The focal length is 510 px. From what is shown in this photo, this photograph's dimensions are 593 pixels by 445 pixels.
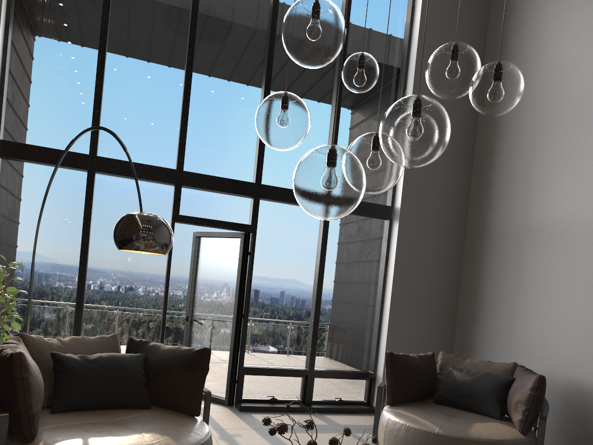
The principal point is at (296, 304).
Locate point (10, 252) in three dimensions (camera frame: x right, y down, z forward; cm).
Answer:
(-280, -52, 496)

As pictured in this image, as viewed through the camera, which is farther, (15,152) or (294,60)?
(15,152)

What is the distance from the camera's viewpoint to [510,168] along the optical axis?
5.70 meters

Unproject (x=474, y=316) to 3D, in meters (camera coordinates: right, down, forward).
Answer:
(2.13, 0.13, 6.06)

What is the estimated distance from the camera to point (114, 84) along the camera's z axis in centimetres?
519

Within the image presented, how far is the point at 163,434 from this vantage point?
3125 millimetres

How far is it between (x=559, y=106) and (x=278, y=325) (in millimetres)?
3720

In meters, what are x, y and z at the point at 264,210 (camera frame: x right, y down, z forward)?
(-0.36, -1.08, 5.78)

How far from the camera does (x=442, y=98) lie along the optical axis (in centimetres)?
212

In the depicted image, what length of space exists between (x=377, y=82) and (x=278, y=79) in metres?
1.26

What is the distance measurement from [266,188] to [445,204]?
224 cm

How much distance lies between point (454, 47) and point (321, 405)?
14.9 feet

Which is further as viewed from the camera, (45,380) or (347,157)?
(45,380)

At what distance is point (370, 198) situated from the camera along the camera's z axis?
6.20 m

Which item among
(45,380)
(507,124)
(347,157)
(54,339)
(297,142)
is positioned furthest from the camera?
(507,124)

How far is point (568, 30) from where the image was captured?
200 inches

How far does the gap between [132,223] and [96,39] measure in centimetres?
353

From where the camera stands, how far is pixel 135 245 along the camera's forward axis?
2.66 m

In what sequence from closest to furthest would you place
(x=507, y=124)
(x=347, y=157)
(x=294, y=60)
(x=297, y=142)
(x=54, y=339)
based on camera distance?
(x=347, y=157), (x=294, y=60), (x=297, y=142), (x=54, y=339), (x=507, y=124)

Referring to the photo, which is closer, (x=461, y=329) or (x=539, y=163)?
(x=539, y=163)

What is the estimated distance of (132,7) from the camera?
520 cm

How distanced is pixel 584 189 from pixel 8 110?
218 inches

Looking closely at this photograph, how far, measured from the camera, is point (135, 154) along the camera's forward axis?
529 centimetres
